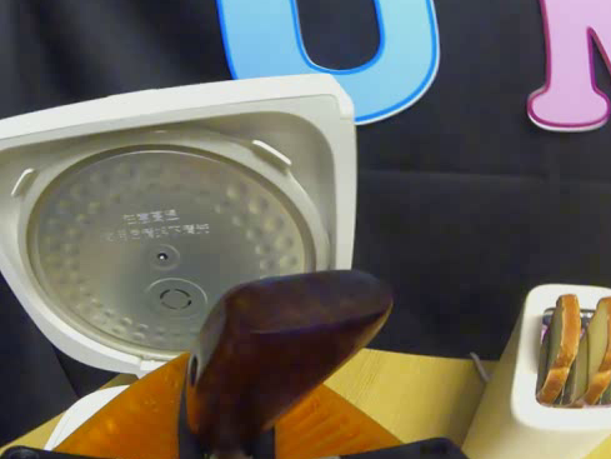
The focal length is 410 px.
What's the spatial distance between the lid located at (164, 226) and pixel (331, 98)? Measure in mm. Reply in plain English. distance from the lid located at (164, 226) to pixel (331, 98) is roughly 127 mm
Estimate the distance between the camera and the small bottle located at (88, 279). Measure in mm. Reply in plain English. I can't find the small bottle in this picture.
